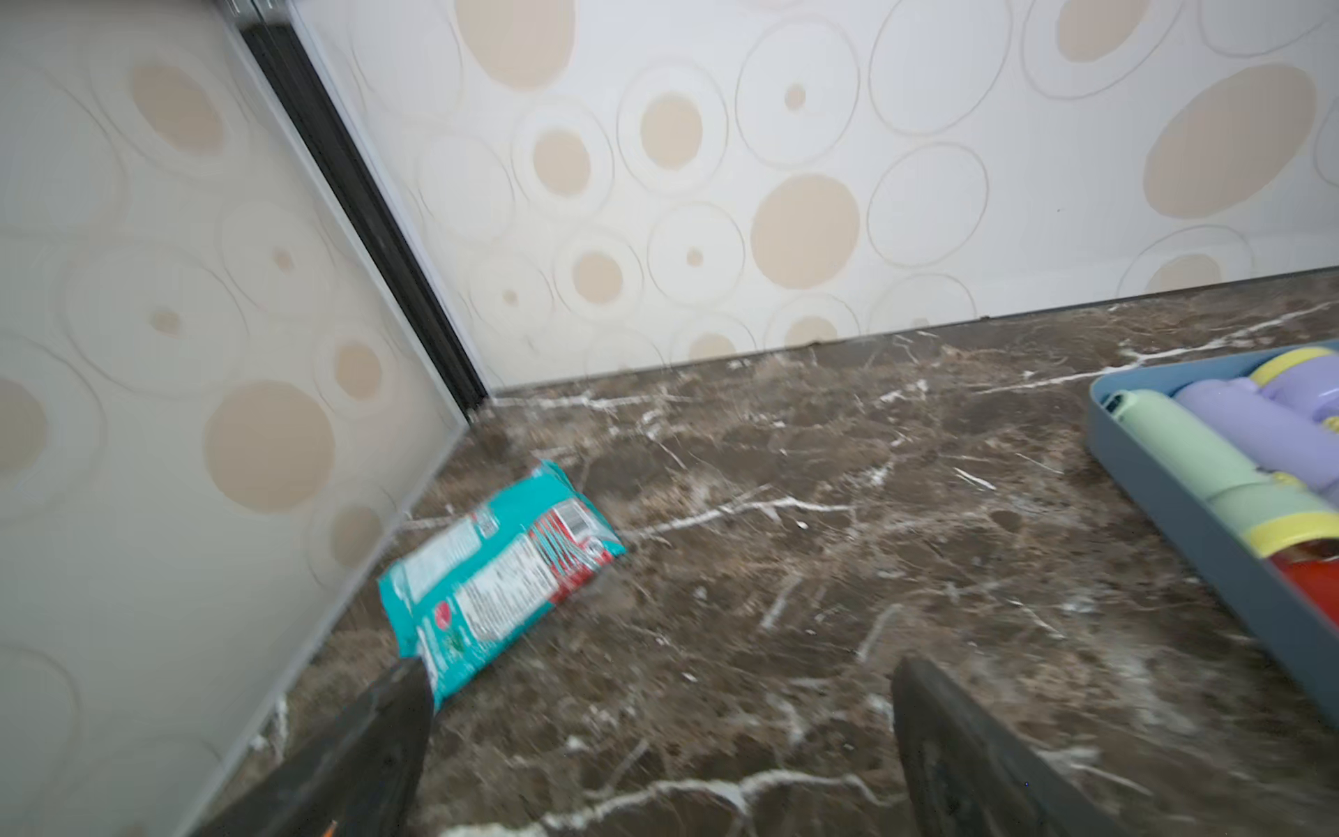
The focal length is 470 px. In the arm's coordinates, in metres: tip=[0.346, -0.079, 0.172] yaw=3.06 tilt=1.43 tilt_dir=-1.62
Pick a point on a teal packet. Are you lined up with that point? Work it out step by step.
Teal packet: pixel (500, 573)
Where the gripper would land if lowered straight down: below the image
Offset right in the image ≈ -0.150 m
Offset up in the image ≈ 0.159 m
Image right, in the arm's axes = (cos(yaw), sin(yaw)) = (cos(3.06), sin(3.06)) = (-0.997, 0.082)
Image up, in the arm's axes = (-sin(yaw), cos(yaw)) = (-0.082, -0.997)
Move = offset right × image right + offset up × image up = -0.150 × (-0.997, 0.082) + 0.159 × (-0.082, -0.997) = (0.137, -0.171) m
New position = tip + move = (0.346, -0.079) + (0.137, -0.171) = (0.483, -0.250) m
Length of the move = √(0.137² + (-0.171)²) = 0.219 m
Lined up (within 0.02 m)? 0.219 ≥ 0.02, so no
